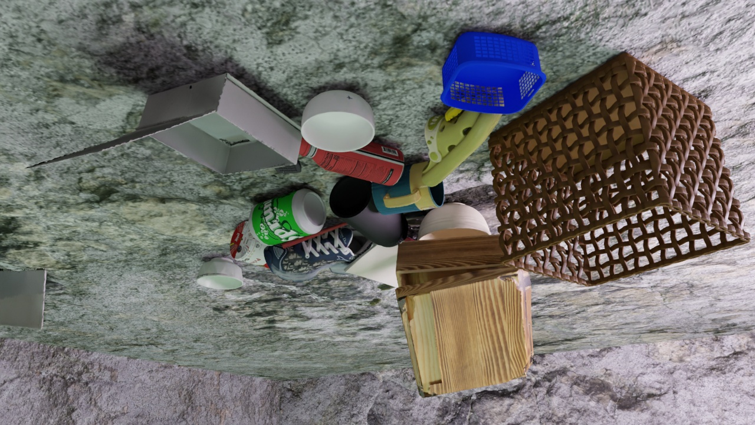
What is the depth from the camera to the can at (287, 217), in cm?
104.5
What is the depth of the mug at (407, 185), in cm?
92.9
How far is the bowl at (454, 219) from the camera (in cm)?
110.3
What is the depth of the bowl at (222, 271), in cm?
138.3
